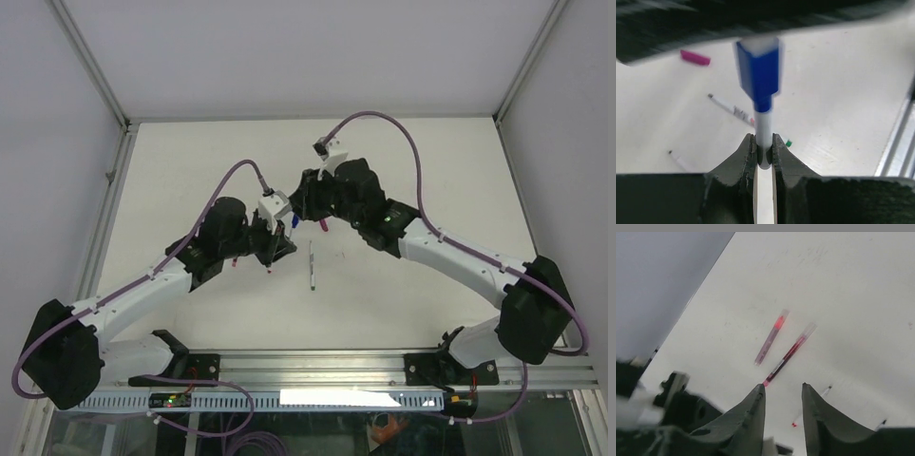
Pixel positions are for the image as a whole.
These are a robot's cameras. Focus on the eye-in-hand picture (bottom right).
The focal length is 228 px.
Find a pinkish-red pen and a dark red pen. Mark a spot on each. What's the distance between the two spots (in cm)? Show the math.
Pinkish-red pen: at (771, 337), depth ≈ 42.6 cm
Dark red pen: at (789, 354), depth ≈ 40.0 cm
Gap in the image plane ≈ 4.6 cm
Depth gap = 42.6 − 40.0 = 2.6 cm
Total distance = √(gap in the image plane² + depth gap²) = √(4.6² + 2.6²) = 5.3 cm
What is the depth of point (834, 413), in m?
0.09
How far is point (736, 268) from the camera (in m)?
0.54
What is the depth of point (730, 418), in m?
0.09
